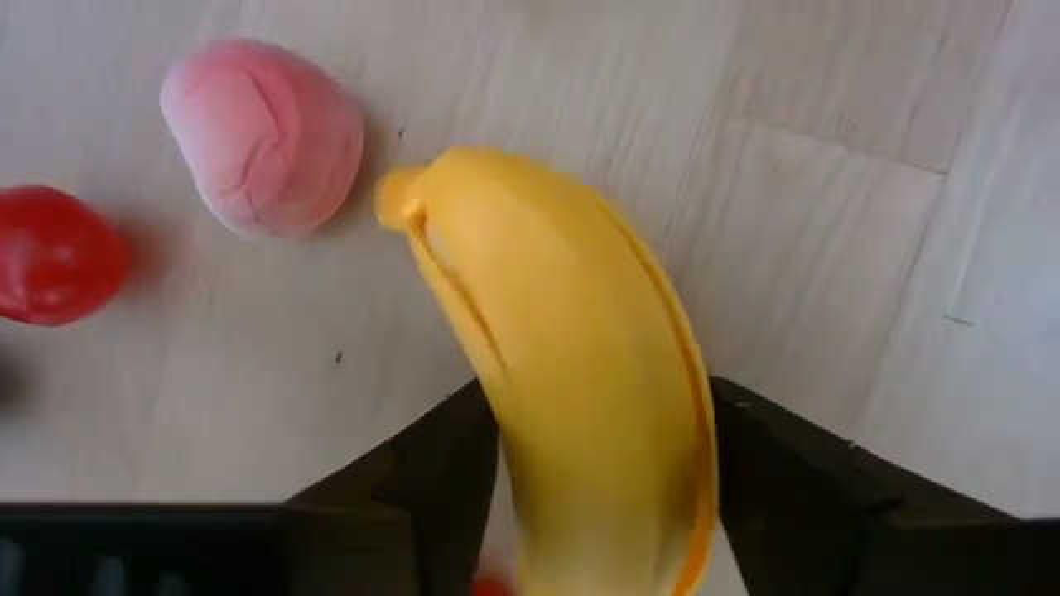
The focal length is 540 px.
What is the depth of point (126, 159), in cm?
9.3
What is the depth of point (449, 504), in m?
0.071
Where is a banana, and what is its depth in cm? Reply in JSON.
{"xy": [570, 381], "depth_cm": 7.4}
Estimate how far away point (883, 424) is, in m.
0.090
